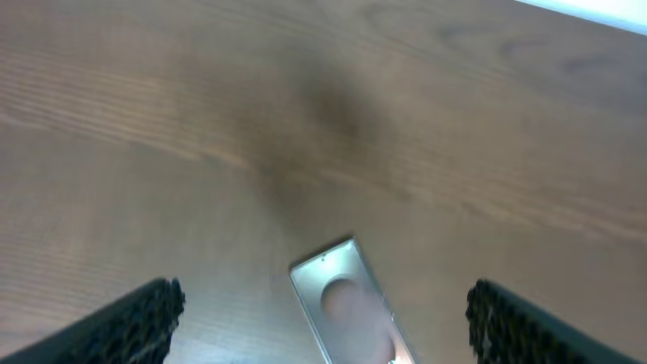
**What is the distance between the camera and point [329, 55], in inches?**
16.5

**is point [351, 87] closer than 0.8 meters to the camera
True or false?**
True.

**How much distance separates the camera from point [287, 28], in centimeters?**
42.1

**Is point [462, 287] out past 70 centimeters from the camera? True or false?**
False.

